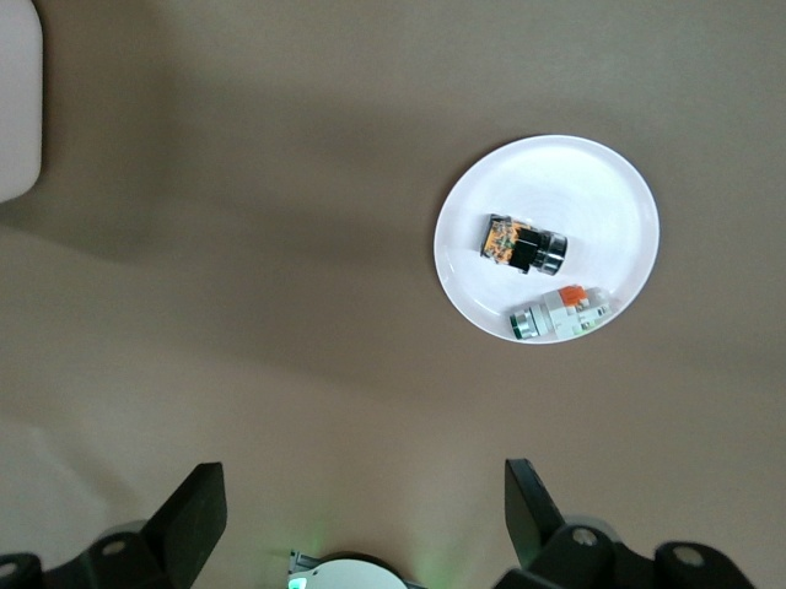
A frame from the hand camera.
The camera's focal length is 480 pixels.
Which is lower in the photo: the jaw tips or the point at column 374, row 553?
the point at column 374, row 553
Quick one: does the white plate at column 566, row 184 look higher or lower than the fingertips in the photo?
higher
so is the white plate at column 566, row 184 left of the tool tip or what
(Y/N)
N
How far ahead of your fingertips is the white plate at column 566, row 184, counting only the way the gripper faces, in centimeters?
24 cm
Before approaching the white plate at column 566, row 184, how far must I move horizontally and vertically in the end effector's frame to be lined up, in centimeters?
right 15 cm, then up 12 cm
